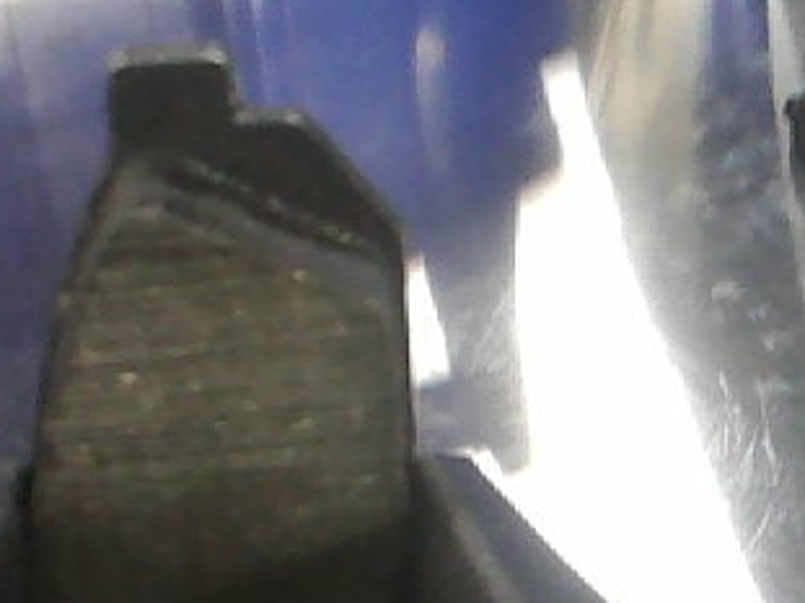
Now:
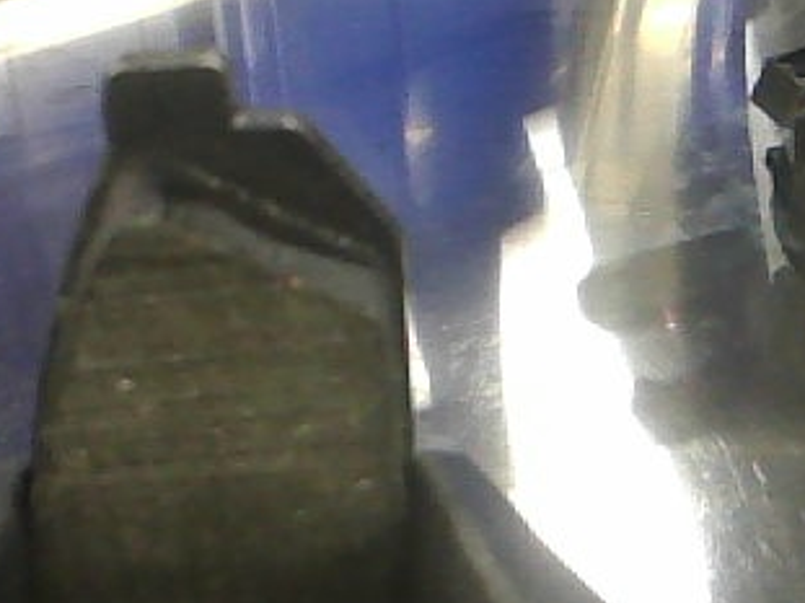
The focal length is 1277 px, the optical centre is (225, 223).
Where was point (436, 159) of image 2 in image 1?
[448, 103]
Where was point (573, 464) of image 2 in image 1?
[581, 443]
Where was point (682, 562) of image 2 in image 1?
[691, 548]
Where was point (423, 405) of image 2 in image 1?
[432, 384]
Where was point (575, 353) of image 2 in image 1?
[586, 322]
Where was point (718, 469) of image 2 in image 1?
[730, 447]
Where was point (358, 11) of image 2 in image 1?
out of view
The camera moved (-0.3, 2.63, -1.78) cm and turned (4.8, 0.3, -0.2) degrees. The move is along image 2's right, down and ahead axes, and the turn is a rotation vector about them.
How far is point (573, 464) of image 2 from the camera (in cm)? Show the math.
Match in image 1: (581, 443)
Lens distortion: small
Corrected for the turn = (581, 443) rotated by (-4.8, -0.3, 0.2) degrees = (579, 556)
Parallax in y = 556 - 464 = 92 px
Pixels from centre = 556 - 223 = 333 px
Depth = (focal length * move down - pixels from centre * move ahead) / parallax = (1277 * 2.63 - 333 * (-1.78)) / 92 = (3358.51 - (-592.74)) / 92 = 3951.25 / 92 = 42.9 cm
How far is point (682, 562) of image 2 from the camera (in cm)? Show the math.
Match in image 1: (691, 548)
Lens distortion: small
Corrected for the turn = (691, 548) rotated by (-4.8, -0.3, 0.2) degrees = (694, 666)
Parallax in y = 666 - 562 = 104 px
Pixels from centre = 666 - 223 = 443 px
Depth = (focal length * move down - pixels from centre * move ahead) / parallax = (1277 * 2.63 - 443 * (-1.78)) / 104 = (3358.51 - (-788.54)) / 104 = 4147.05 / 104 = 39.9 cm
